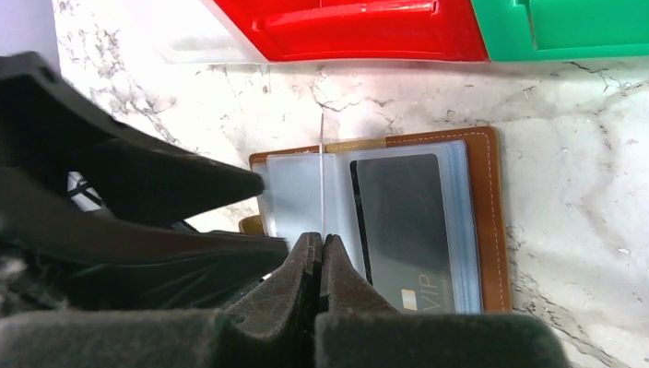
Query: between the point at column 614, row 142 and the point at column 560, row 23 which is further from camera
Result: The point at column 614, row 142 is more distant.
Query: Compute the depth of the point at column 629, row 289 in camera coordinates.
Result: 0.147 m from the camera.
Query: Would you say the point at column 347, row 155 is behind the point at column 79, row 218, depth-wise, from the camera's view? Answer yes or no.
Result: Yes
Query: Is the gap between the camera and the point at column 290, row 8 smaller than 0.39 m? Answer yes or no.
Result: Yes
